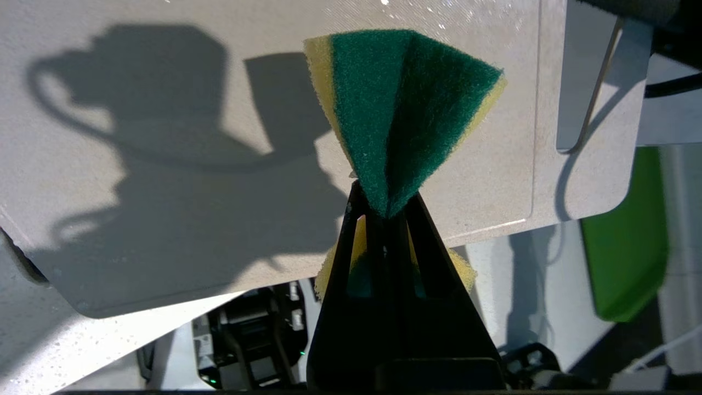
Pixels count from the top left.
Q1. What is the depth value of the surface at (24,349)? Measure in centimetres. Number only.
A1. 33.1

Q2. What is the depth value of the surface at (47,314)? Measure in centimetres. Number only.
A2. 33.6

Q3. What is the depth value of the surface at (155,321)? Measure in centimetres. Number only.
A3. 37.3

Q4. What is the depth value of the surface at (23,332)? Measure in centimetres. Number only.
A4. 32.9

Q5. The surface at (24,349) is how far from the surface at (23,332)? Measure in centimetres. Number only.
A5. 1.7

